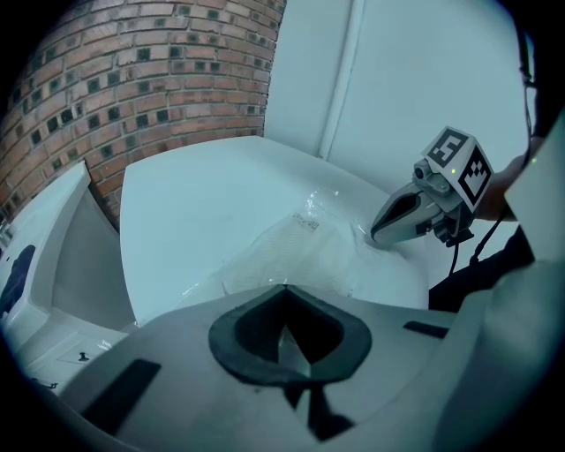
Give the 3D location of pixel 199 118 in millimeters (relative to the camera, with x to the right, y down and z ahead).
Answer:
(-346, -424, 412)

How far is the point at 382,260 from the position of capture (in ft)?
0.570

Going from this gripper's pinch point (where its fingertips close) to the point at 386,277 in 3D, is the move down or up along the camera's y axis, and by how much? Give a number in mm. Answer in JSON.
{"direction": "down", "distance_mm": 26}

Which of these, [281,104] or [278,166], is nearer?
[278,166]

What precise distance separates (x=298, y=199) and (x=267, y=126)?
0.645 meters

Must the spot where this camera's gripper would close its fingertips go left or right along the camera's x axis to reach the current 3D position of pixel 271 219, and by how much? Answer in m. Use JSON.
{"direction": "left", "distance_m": 0.026}

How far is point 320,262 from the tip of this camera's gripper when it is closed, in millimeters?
61

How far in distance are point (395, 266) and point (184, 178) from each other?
434mm

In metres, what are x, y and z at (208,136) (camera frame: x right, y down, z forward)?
(-0.333, -0.382, 0.491)

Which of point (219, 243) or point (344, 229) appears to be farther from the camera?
point (344, 229)

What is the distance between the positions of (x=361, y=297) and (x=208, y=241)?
0.649ft

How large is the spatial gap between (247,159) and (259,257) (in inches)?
12.41

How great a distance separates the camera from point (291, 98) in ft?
1.588

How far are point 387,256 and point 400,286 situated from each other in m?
0.052

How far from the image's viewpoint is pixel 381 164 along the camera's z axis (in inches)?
15.77

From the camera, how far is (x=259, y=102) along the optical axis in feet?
1.796

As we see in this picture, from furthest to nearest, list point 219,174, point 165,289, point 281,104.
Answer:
point 281,104, point 219,174, point 165,289

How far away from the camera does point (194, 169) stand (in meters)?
0.281

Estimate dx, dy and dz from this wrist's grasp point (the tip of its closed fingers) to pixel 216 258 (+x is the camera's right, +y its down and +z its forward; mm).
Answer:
(-84, -12, 30)

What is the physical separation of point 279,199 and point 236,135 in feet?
1.890

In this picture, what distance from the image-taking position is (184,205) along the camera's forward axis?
190 mm

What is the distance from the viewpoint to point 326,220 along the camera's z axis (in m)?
0.218

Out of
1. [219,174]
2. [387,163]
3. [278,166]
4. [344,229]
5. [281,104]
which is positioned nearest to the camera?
[344,229]

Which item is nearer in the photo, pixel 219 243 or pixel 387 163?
pixel 219 243

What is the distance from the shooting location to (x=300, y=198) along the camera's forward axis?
25.4cm

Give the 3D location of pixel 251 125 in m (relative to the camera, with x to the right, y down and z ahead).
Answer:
(-0.171, -0.510, 0.609)

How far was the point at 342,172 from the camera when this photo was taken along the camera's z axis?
416 mm
